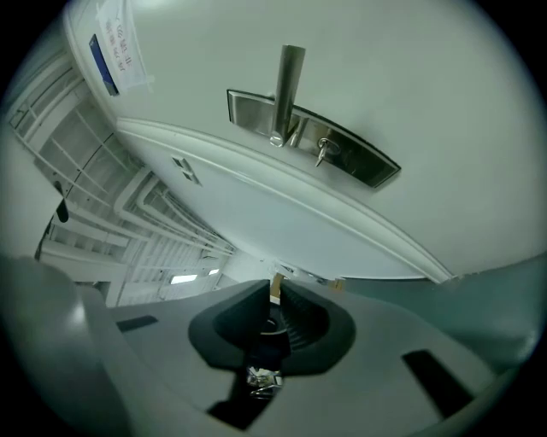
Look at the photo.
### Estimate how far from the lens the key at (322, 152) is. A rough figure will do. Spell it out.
Twenty centimetres

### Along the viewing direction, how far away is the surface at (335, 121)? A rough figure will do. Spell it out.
Sixteen centimetres

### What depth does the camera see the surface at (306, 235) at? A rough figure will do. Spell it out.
Sixty-three centimetres

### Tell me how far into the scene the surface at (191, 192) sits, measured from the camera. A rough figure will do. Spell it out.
Eighty-nine centimetres

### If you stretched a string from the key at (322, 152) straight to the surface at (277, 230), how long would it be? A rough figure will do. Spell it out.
Fifty-nine centimetres

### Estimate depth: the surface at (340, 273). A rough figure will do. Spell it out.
One hundred fifteen centimetres

